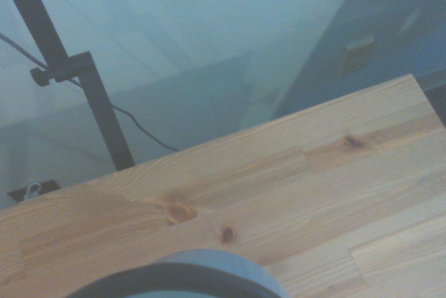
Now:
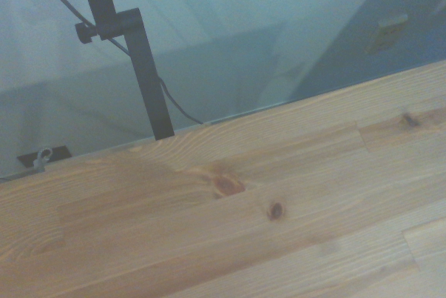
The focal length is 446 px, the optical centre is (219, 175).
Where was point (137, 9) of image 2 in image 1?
[87, 52]
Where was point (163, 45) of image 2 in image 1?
[135, 80]
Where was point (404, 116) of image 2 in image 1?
[347, 138]
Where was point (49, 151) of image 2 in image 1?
[38, 186]
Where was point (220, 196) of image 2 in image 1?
[174, 223]
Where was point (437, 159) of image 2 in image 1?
[381, 177]
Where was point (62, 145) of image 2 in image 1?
[50, 180]
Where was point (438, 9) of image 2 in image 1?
[404, 29]
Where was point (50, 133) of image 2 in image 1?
[36, 168]
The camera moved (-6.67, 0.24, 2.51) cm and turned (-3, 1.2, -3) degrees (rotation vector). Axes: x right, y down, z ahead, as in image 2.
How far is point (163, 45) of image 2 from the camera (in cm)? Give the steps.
In image 1: (135, 80)
Lens distortion: small
Without the rotation = (135, 80) rotated by (3, -1.2, 3) degrees = (130, 50)
Parallax in x = 130 - 163 = -33 px
Pixels from centre = 130 - 219 = -89 px
Depth = (focal length * move right - pixels from centre * move ahead) / parallax = (446 * (-6.67) - (-89) * 2.51) / (-33) = (-2974.82 - (-223.39)) / (-33) = -2751.43 / (-33) = 83.4 cm
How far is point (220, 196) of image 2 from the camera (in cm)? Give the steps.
In image 1: (174, 223)
Lens distortion: small
Without the rotation = (174, 223) rotated by (3, -1.2, 3) degrees = (163, 197)
Parallax in x = 163 - 220 = -57 px
Pixels from centre = 163 - 219 = -56 px
Depth = (focal length * move right - pixels from centre * move ahead) / parallax = (446 * (-6.67) - (-56) * 2.51) / (-57) = (-2974.82 - (-140.56)) / (-57) = -2834.26 / (-57) = 49.7 cm
